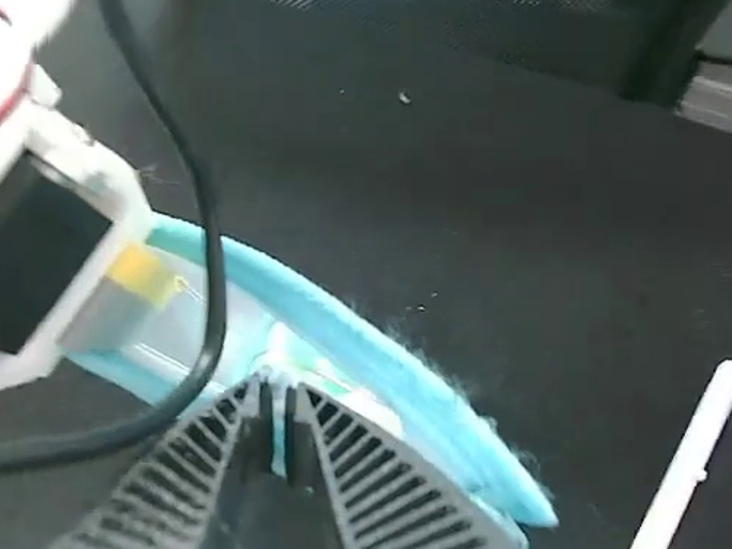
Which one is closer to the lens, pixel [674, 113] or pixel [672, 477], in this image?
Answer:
Pixel [672, 477]
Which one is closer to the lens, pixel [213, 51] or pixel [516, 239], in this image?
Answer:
Pixel [516, 239]
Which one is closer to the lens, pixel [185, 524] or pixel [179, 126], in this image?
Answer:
Pixel [185, 524]
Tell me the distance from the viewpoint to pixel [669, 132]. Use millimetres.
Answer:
392 mm
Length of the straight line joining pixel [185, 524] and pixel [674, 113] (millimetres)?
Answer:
389 mm
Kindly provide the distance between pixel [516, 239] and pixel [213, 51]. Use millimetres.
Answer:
243 mm
